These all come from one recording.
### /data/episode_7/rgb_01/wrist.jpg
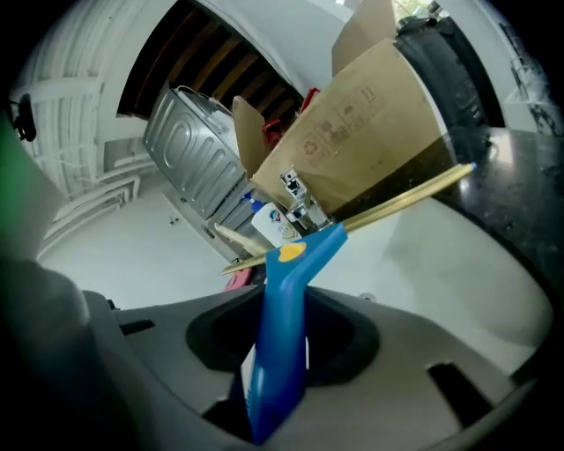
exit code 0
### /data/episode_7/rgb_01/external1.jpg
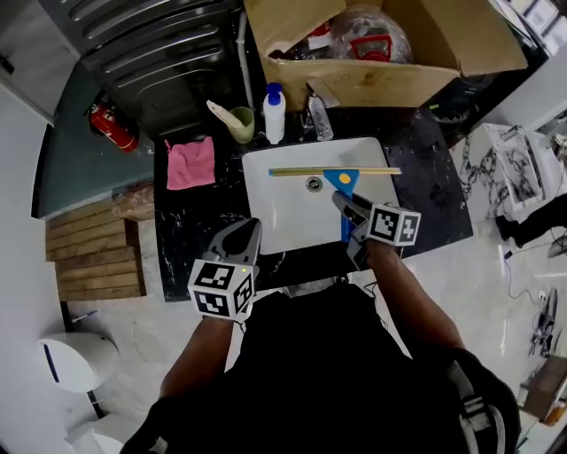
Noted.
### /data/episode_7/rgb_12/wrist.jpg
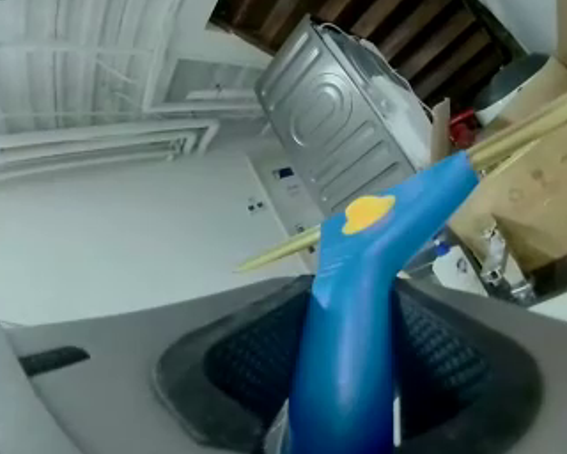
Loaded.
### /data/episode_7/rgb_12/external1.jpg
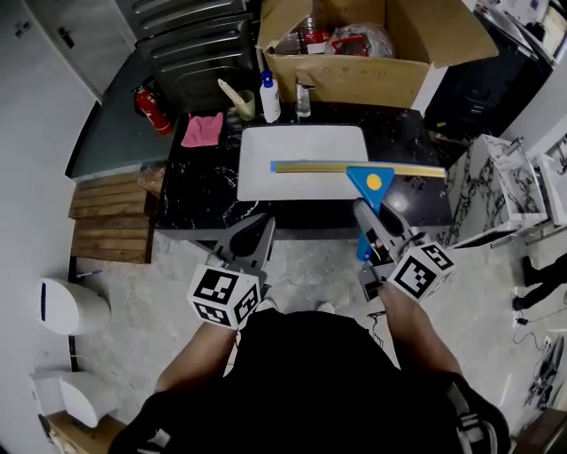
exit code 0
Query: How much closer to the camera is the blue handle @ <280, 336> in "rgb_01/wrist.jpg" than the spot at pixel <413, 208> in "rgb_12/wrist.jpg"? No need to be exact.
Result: 28 mm.
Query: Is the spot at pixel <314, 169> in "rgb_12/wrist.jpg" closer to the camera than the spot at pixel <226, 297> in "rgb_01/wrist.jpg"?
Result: No.
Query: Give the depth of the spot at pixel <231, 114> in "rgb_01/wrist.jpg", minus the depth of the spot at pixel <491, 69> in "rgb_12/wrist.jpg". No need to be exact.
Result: -771 mm.
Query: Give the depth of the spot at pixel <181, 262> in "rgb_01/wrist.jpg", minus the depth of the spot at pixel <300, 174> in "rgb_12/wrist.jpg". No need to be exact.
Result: 515 mm.
